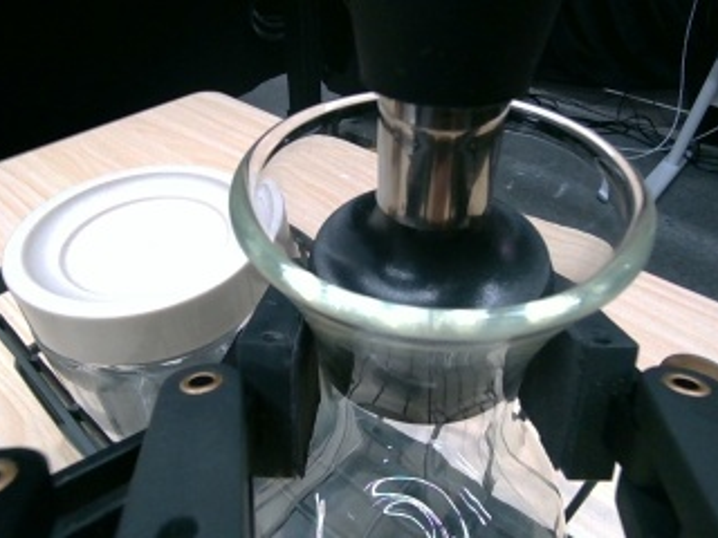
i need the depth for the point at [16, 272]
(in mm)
135 millimetres
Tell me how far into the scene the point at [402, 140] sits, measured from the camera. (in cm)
6 centimetres
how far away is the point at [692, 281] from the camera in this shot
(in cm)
131 centimetres
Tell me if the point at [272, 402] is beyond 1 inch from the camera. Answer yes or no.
Yes
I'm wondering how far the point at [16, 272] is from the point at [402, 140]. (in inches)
5 inches
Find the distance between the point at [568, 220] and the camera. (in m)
0.08 metres
